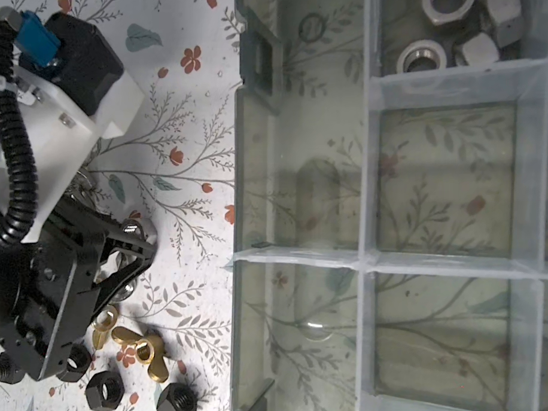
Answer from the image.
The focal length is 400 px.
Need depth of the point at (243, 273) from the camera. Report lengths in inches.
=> Maybe 8.1 inches.
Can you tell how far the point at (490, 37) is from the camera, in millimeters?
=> Estimated at 188 millimeters.
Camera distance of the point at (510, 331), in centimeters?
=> It's about 20.4 centimeters away.
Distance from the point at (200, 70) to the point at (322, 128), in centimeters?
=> About 9.2 centimeters, straight-line.
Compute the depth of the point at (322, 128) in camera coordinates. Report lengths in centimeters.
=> It's 23.9 centimeters away.
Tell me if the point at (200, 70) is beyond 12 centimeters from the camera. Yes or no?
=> yes
